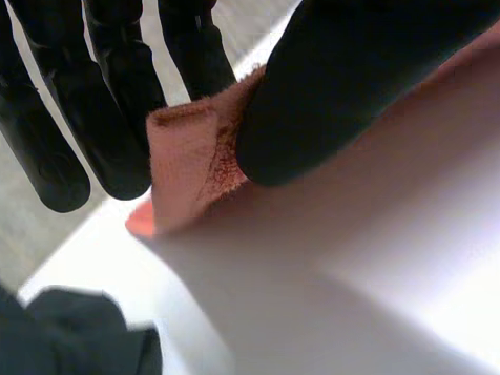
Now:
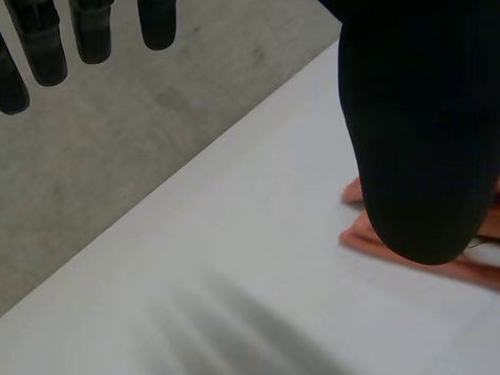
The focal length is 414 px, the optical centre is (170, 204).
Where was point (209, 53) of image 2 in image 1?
out of view
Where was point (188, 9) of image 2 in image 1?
out of view
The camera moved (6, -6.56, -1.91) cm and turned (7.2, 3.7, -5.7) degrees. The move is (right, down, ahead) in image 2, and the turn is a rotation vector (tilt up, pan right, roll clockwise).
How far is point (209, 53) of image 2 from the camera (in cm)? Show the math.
Match in image 1: out of view, so can't triangulate
Estimated depth ≈ 70.2 cm
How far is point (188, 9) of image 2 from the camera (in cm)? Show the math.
Match in image 1: out of view, so can't triangulate
Estimated depth ≈ 68.0 cm
